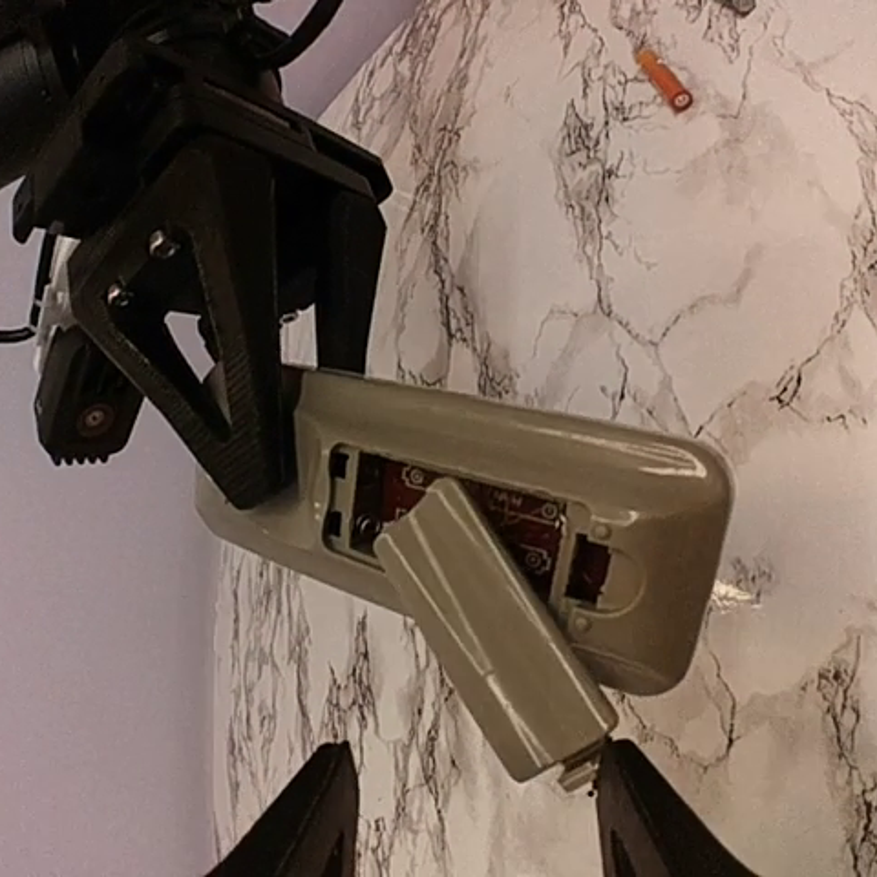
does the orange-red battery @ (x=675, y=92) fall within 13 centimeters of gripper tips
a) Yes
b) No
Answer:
b
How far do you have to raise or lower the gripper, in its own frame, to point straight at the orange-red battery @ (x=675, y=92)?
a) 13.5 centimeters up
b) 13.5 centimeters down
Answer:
a
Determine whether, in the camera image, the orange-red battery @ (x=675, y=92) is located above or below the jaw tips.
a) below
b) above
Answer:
b
